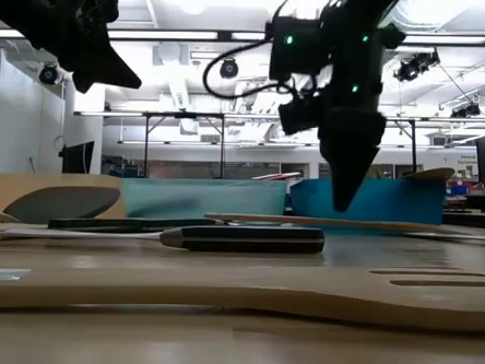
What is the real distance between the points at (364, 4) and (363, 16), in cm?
2.2
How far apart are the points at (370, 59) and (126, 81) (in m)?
0.290
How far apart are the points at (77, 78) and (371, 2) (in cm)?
38.8
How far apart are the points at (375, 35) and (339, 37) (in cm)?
3.9
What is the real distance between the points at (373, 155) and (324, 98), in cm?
8.5
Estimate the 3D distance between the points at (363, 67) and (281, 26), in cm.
10.7
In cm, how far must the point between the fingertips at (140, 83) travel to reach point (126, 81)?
1.8
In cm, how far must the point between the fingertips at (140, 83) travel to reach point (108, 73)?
4.1
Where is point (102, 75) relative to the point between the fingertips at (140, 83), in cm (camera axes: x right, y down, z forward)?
-4.8, -0.9, -0.4
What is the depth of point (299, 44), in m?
0.413
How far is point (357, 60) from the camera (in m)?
0.401
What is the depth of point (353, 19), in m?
0.428
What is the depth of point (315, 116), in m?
0.415
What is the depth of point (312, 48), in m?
0.410
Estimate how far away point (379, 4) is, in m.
0.399
